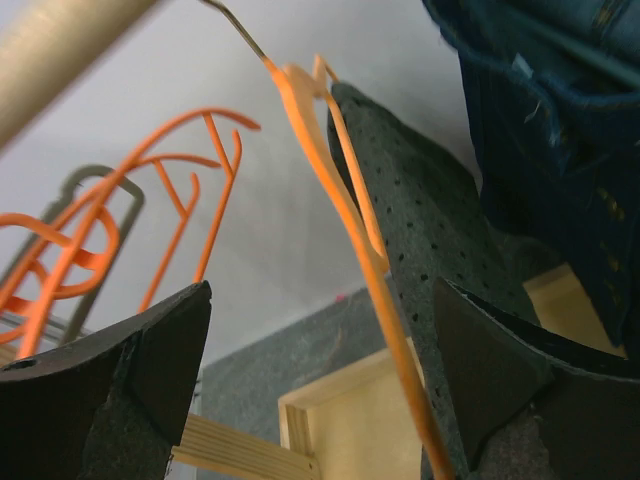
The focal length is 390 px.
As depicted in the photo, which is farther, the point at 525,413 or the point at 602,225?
the point at 602,225

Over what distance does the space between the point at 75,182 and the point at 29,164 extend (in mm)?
208

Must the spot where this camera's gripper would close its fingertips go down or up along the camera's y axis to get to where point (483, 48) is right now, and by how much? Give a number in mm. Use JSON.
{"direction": "up", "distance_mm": 130}

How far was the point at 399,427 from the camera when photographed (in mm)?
547

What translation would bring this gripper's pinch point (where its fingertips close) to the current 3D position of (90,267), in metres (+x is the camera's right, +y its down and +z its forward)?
(-0.144, -0.002, 0.092)

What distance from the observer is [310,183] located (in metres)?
0.563

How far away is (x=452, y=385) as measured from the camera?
0.416ft

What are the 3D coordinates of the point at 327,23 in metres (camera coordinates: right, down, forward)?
(0.002, -0.234, 0.417)

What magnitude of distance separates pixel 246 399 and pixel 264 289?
0.704 ft

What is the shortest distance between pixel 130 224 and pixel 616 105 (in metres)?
0.382

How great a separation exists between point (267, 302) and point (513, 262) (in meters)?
0.430

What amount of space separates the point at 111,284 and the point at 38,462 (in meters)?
0.663

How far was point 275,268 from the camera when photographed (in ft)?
2.231

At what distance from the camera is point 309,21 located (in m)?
0.413

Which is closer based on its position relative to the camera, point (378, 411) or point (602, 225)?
point (602, 225)

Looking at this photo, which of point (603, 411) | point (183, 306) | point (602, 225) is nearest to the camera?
point (603, 411)

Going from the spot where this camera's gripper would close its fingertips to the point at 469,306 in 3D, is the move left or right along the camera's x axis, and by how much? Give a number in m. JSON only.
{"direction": "right", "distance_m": 0.043}

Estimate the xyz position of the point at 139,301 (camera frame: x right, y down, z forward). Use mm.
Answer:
(-330, 107, 690)

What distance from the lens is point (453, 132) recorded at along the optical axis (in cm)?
53.5

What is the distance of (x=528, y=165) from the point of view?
373 mm

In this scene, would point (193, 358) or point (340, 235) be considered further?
point (340, 235)

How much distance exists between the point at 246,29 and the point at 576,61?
32.3 centimetres

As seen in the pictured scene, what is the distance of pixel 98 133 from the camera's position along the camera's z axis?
0.466 metres

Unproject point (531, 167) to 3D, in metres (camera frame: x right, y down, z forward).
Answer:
(0.196, -0.071, 0.371)

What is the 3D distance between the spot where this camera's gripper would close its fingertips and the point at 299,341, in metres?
0.617

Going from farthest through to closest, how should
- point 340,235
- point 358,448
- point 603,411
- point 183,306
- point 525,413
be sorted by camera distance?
point 340,235, point 358,448, point 183,306, point 525,413, point 603,411

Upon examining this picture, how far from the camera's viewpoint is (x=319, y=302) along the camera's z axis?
75.6 centimetres
